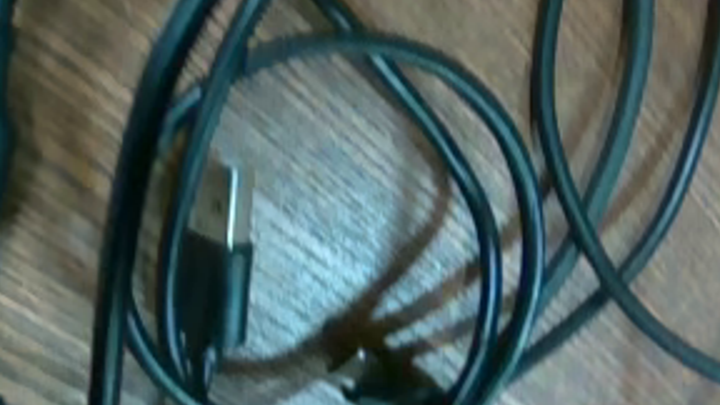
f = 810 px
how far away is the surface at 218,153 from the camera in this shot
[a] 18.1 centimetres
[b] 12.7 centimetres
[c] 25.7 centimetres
[b] 12.7 centimetres
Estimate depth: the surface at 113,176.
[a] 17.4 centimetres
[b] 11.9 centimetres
[b] 11.9 centimetres
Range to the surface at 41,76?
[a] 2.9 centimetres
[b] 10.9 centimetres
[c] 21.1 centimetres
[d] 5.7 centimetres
[b] 10.9 centimetres
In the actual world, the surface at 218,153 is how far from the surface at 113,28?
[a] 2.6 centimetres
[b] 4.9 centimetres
[a] 2.6 centimetres
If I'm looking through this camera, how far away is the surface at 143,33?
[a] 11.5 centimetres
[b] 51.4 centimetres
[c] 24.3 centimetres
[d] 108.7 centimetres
[a] 11.5 centimetres
